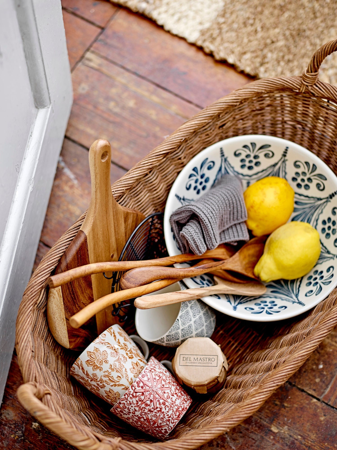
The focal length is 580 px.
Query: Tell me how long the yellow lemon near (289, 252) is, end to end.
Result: 9.3 cm
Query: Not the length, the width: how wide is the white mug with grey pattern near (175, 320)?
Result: 7.8 cm
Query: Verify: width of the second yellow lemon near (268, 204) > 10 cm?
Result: no
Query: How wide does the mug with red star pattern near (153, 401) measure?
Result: 7.3 cm
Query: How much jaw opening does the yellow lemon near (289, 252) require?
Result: 6.7 cm
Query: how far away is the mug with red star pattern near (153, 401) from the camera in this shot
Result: 65.1 cm
